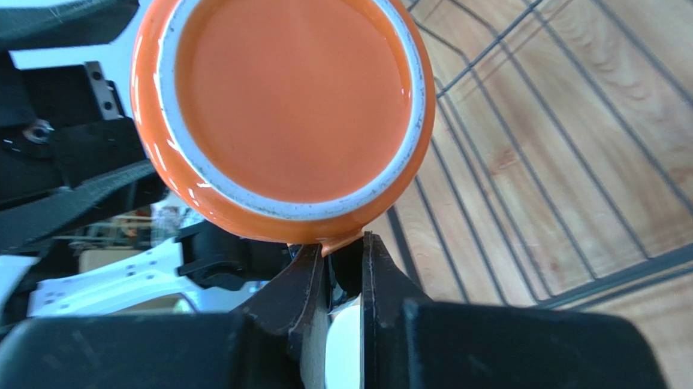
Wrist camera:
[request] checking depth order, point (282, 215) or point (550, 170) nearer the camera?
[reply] point (282, 215)
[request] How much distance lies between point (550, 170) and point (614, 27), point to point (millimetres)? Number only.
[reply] 103
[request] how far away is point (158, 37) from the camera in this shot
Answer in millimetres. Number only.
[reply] 88
